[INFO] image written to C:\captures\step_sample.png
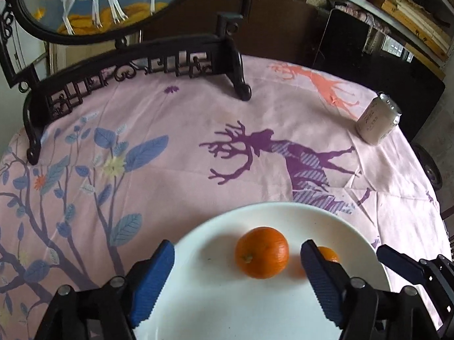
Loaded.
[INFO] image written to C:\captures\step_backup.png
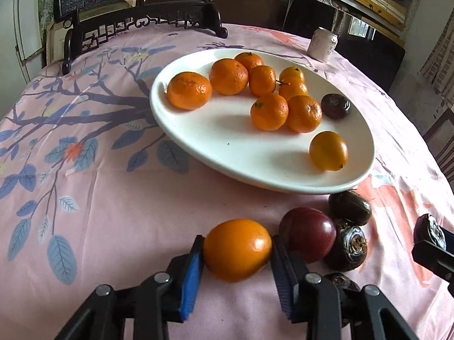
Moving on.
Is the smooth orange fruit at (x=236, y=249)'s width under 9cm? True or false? true
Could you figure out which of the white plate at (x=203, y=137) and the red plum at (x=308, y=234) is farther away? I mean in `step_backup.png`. white plate
